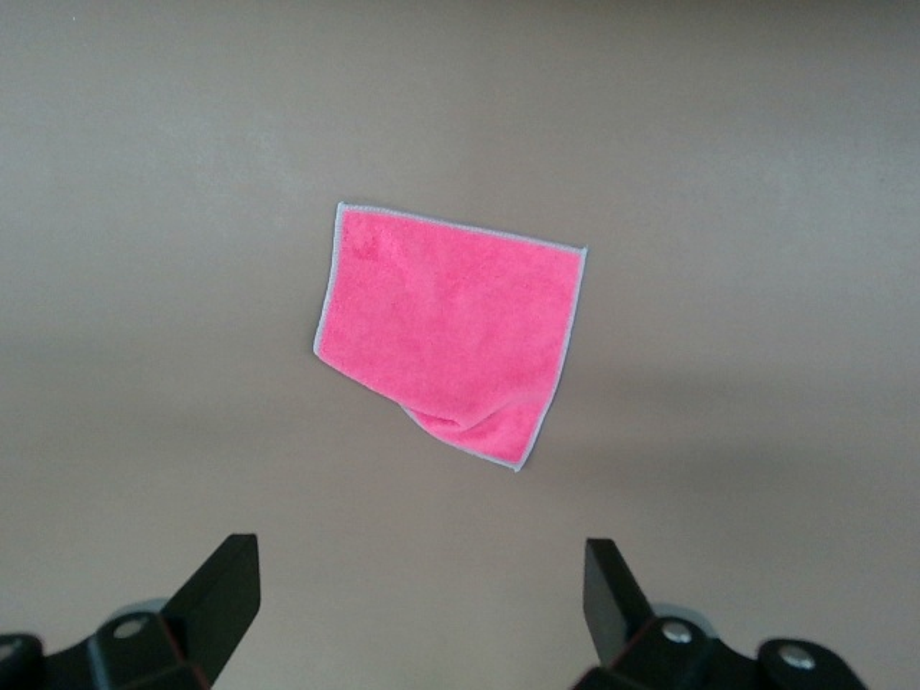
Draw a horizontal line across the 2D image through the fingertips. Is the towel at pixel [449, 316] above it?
Yes.
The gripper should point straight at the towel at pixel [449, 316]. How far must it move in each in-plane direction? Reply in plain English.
Slide 0.0 centimeters right and 4.5 centimeters up.
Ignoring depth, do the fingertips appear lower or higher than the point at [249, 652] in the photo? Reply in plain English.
The fingertips are higher in the photo.
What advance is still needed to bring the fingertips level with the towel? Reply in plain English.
The towel: 39.0 centimeters.
